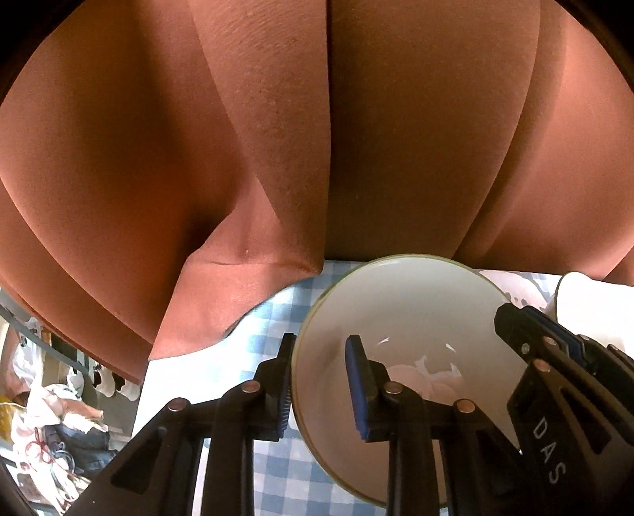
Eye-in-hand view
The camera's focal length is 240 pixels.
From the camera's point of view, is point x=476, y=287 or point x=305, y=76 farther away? Point x=476, y=287.
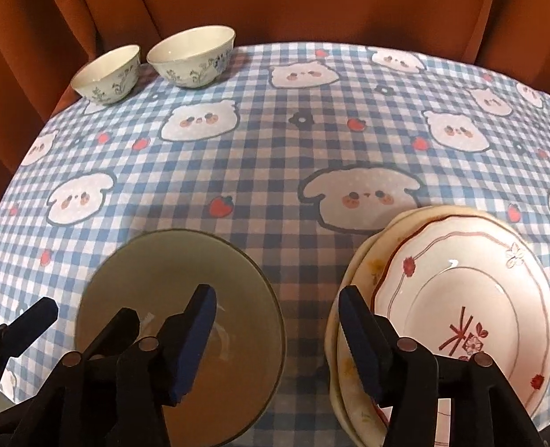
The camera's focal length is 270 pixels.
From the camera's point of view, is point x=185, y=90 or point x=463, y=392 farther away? Point x=185, y=90.
